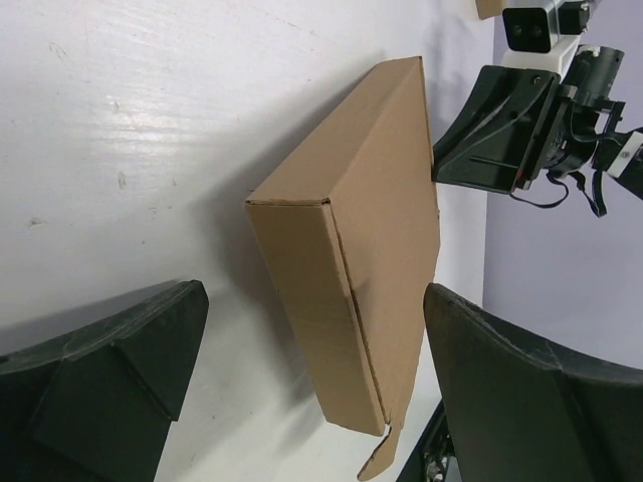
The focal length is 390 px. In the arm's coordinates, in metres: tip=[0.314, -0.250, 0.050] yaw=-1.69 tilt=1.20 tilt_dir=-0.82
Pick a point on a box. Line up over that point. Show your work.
Box: pixel (342, 261)
Going straight down, the gripper lands at: (313, 287)
Gap right in the image: about -0.002 m
Gap up in the image: about 0.011 m
Image right, in the arm's axes = (cos(yaw), sin(yaw)) = (cos(-1.69), sin(-1.69)) = (-0.119, -0.993)
Image up, in the arm's axes = (-sin(yaw), cos(yaw)) = (0.993, -0.119)
Move = gap right * image right + gap up * image up = -0.002 * (-0.119, -0.993) + 0.011 * (0.993, -0.119) = (0.011, 0.001) m
Goal = tip + move = (0.314, -0.250) + (0.011, 0.001) = (0.325, -0.249) m
Length of the move = sqrt(0.011^2 + 0.001^2) = 0.011 m
Lined up to begin with (within 0.02 m)? 0.011 < 0.02, so yes
